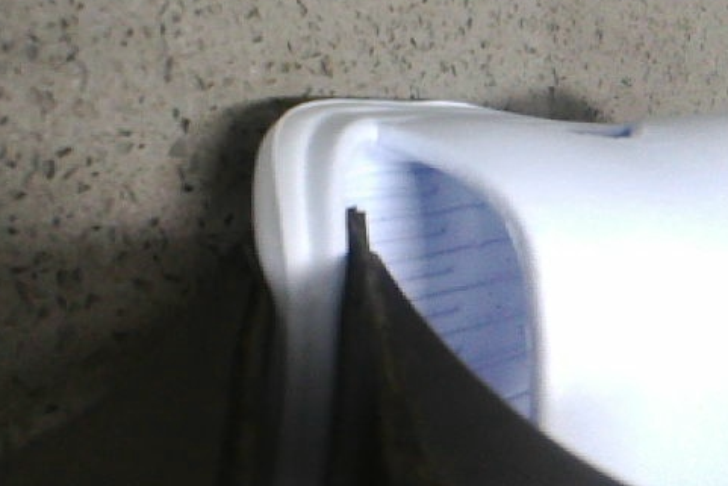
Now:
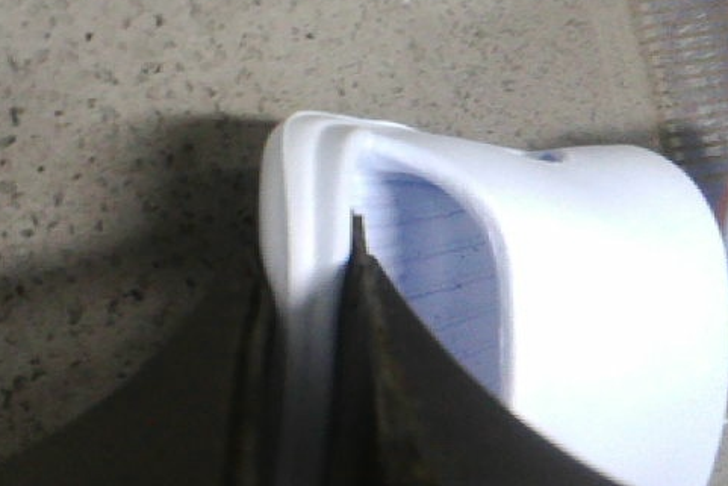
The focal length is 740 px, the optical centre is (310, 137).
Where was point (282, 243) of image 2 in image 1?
moved
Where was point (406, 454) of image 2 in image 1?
on the gripper
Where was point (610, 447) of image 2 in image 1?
out of view
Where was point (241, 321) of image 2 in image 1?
on the gripper
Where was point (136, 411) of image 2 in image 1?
on the gripper
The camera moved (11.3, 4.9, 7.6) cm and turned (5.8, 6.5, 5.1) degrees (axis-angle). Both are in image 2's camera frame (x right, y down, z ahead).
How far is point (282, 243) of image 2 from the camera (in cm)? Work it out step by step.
Same point in image 1: it moved, so can't triangulate
Estimated depth ≈ 11.9 cm
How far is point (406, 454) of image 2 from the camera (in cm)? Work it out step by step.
Same point in image 1: it moves with the camera, so can't triangulate
Estimated depth ≈ 6.7 cm
